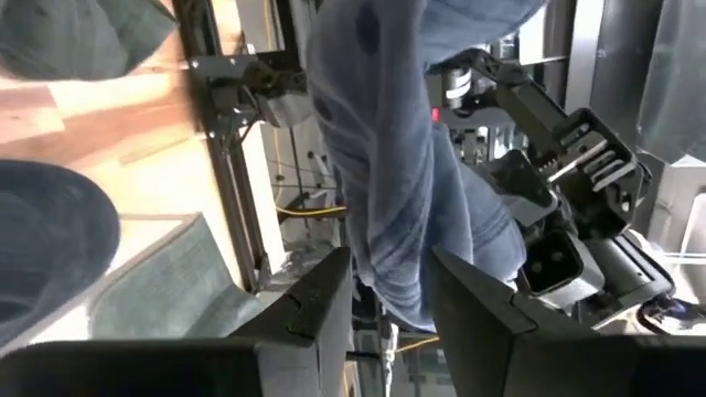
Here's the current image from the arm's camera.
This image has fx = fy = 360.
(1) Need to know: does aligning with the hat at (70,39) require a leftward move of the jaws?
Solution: yes
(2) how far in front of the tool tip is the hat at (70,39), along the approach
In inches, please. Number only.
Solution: 10.9
